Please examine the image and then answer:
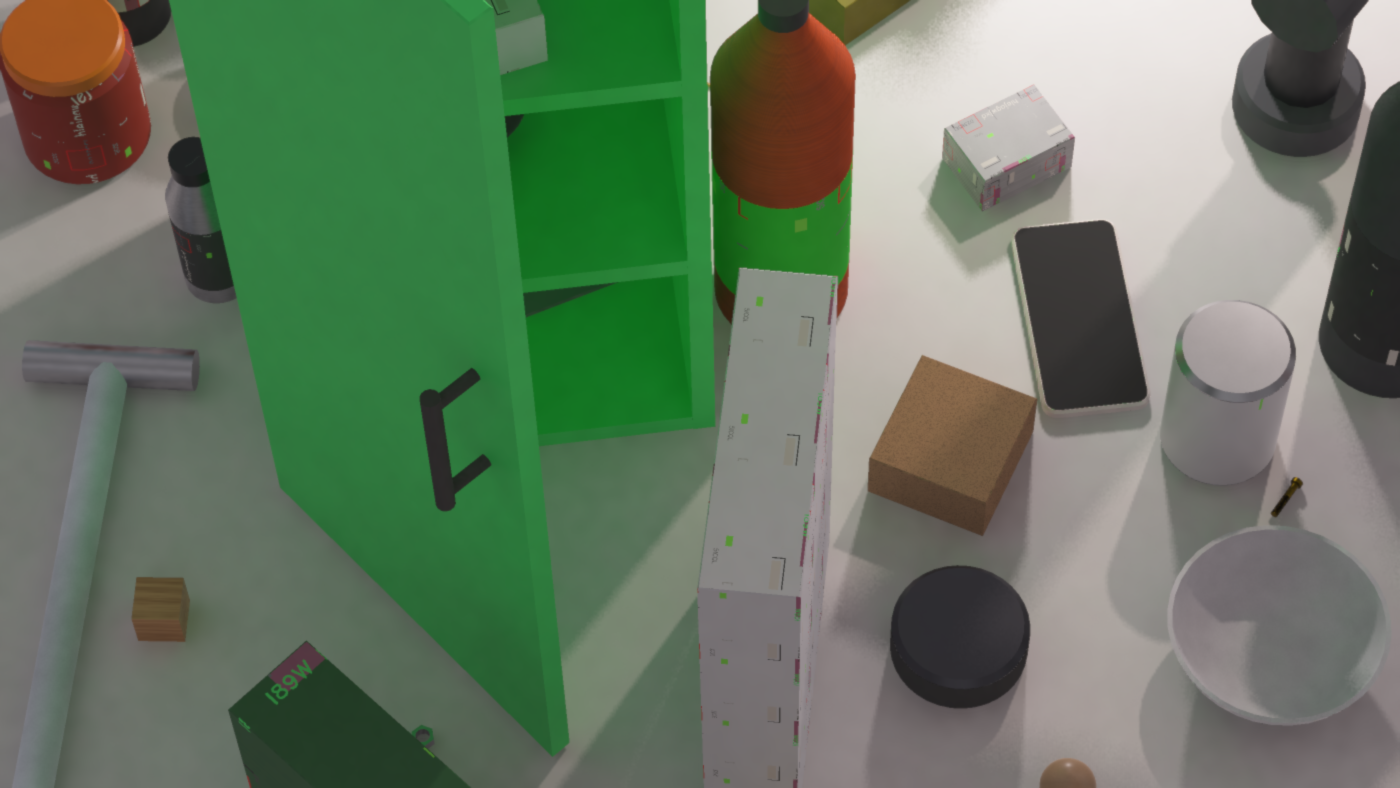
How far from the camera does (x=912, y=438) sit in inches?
90.27

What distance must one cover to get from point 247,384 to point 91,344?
10.3cm

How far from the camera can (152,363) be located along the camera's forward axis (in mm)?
2350

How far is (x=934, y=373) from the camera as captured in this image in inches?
91.24

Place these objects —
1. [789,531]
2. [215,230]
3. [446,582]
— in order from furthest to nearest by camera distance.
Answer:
[215,230]
[446,582]
[789,531]

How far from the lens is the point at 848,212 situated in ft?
7.559

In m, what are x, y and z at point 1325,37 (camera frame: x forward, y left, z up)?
(2.332, -0.398, 0.227)

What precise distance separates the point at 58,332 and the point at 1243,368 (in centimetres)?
76.7

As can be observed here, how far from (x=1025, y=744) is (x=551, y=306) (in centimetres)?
42.7

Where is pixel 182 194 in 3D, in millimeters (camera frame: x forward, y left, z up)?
(2311, 326, 126)

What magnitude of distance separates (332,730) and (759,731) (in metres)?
0.241

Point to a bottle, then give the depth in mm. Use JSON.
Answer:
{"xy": [197, 224], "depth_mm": 2324}

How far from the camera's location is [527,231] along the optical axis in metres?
2.194

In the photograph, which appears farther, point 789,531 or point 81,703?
point 81,703

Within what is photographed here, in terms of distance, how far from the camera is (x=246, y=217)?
2.025 m

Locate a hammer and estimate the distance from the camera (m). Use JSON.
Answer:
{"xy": [82, 519], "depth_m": 2.291}

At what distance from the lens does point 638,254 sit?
2184 mm

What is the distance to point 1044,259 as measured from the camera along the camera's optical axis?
240.2cm

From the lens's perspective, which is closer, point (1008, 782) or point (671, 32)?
point (671, 32)
